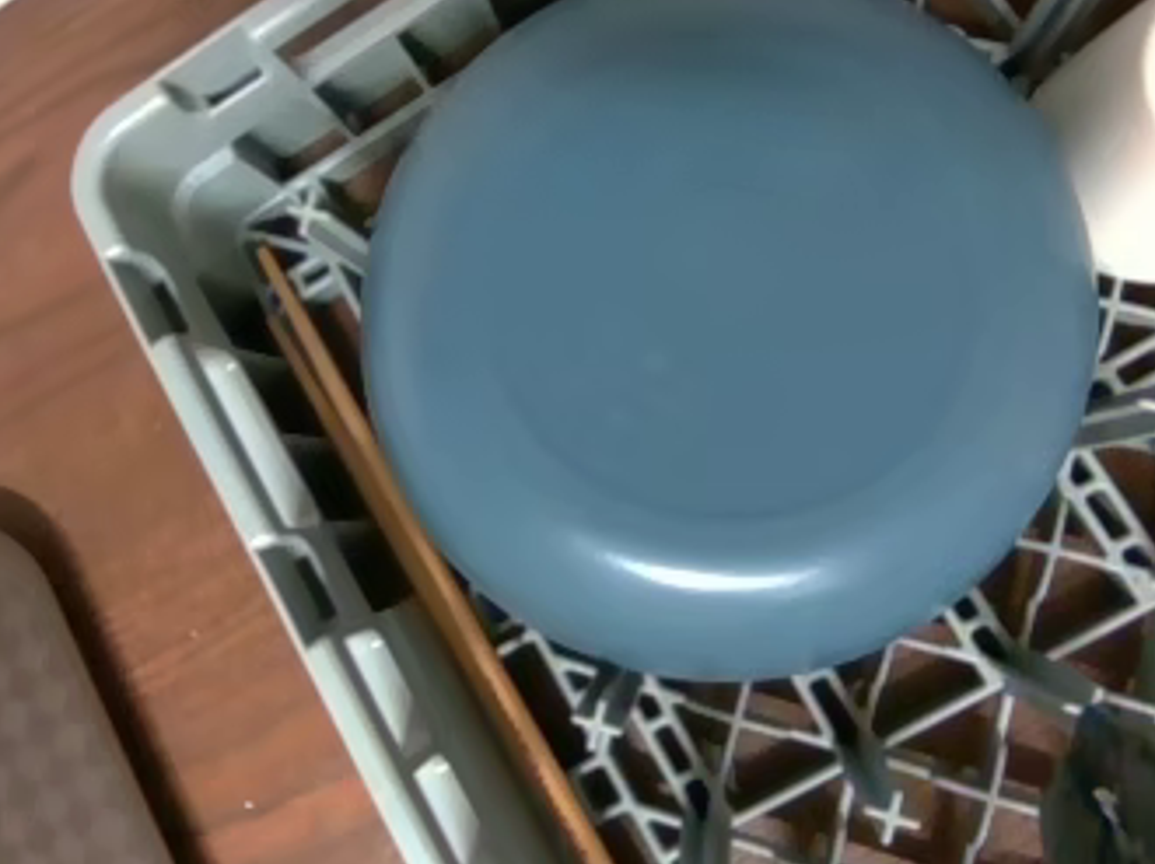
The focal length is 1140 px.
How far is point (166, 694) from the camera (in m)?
0.415
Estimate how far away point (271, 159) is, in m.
0.390
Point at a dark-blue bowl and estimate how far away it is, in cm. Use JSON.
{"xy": [736, 299], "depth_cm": 27.1}
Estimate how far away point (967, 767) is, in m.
0.345
